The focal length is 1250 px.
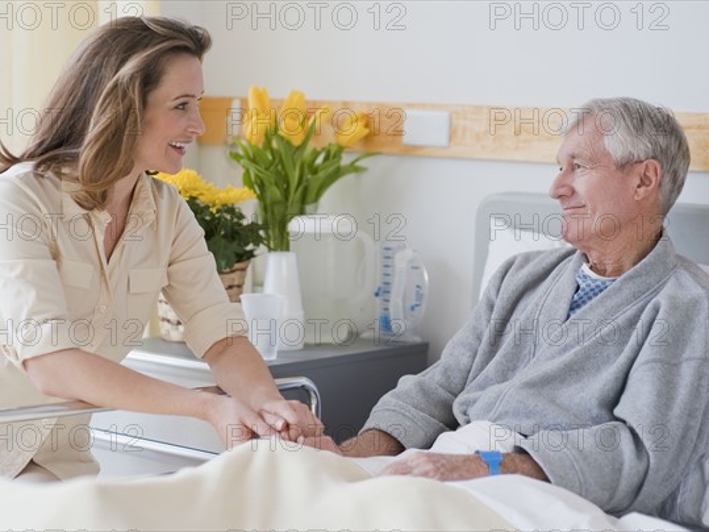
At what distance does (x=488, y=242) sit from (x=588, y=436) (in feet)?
2.62

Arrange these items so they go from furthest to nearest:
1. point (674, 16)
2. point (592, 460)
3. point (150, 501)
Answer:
point (674, 16) → point (592, 460) → point (150, 501)

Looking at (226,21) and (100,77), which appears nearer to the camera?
(100,77)

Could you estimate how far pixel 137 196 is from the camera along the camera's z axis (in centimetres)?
225

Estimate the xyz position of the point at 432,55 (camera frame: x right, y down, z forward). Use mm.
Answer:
(195, -527, 3141)

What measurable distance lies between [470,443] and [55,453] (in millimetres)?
749

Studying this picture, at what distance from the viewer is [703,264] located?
97.9 inches

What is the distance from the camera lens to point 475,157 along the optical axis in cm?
304

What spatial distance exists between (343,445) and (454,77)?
1122 millimetres

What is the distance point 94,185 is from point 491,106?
1202mm

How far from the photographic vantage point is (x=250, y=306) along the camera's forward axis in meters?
2.86

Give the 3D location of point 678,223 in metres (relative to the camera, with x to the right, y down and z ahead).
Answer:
(0.66, -0.09, 2.54)

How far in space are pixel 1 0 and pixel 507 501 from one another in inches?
71.1

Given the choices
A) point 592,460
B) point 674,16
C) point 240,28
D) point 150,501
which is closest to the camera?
point 150,501

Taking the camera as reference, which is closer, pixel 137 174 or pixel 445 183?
pixel 137 174

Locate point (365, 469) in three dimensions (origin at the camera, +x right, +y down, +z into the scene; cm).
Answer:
(2, 32, 198)

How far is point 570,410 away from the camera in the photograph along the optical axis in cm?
222

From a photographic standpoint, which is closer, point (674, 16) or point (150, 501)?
point (150, 501)

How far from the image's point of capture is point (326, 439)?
2160mm

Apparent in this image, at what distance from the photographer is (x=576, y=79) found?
2888mm

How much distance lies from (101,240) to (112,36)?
35 cm

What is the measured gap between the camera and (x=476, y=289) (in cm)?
282

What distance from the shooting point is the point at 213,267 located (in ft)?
7.85
